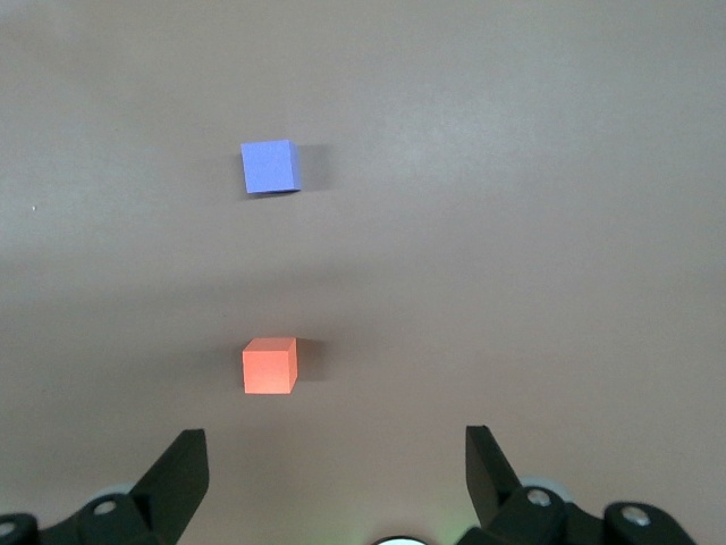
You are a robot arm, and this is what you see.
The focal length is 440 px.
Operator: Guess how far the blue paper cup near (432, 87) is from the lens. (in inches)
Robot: Not found.
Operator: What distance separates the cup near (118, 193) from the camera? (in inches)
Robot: Not in this picture.
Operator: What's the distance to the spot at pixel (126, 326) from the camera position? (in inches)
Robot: 25.2
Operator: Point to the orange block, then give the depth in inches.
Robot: (270, 366), 23.0 inches
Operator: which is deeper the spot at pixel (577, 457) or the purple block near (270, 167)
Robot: spot at pixel (577, 457)
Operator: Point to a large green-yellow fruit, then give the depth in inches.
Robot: No large green-yellow fruit in view.
